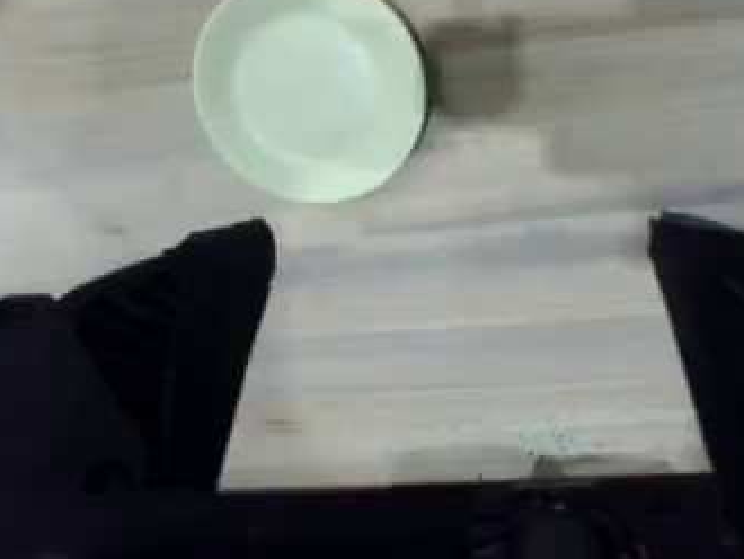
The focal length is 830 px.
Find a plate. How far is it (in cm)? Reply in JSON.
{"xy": [307, 80], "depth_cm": 39.7}
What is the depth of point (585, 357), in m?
0.43
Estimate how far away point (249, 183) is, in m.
0.42
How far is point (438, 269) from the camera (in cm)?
42.6
